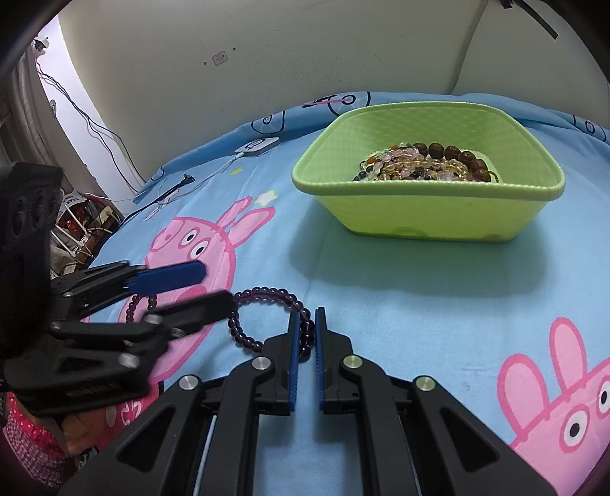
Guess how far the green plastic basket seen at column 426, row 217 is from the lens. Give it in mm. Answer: 114 mm
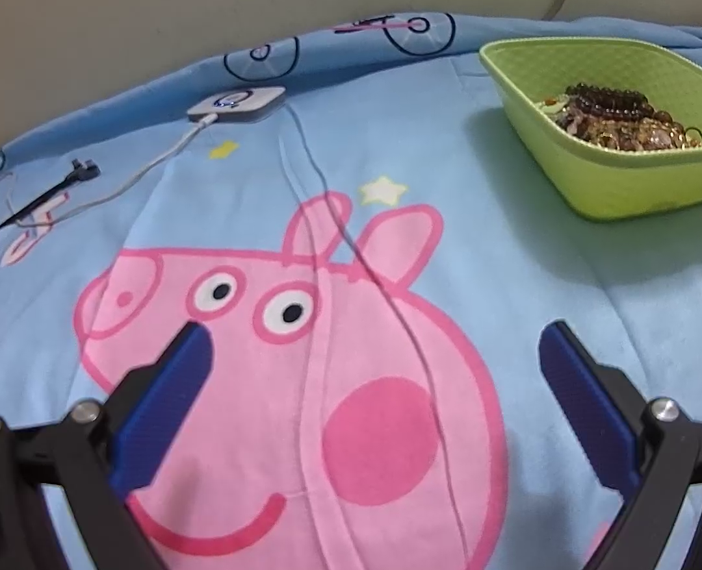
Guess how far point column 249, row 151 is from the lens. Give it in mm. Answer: 289 mm
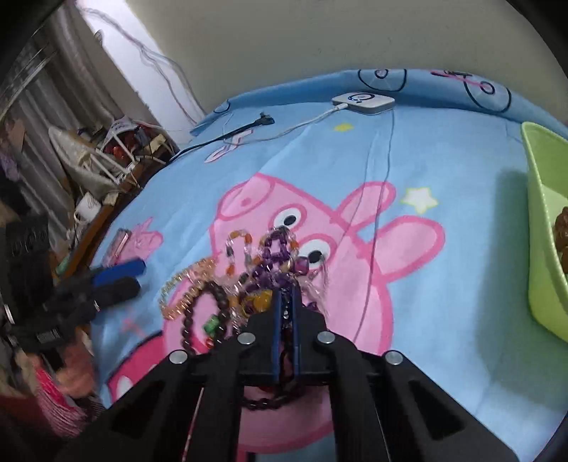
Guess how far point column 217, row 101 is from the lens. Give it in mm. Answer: 524 mm
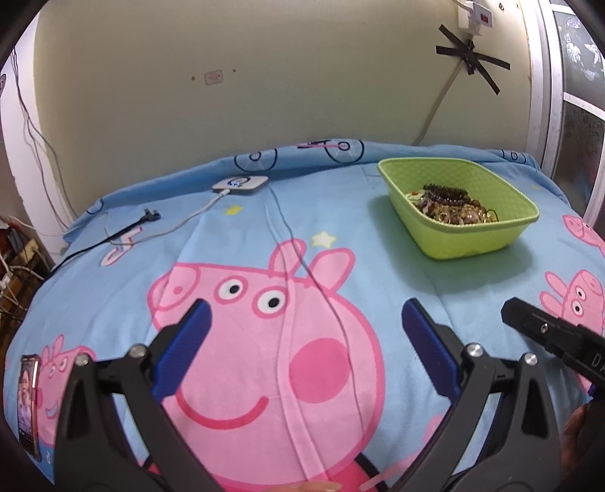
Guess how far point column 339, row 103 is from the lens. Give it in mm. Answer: 358 mm
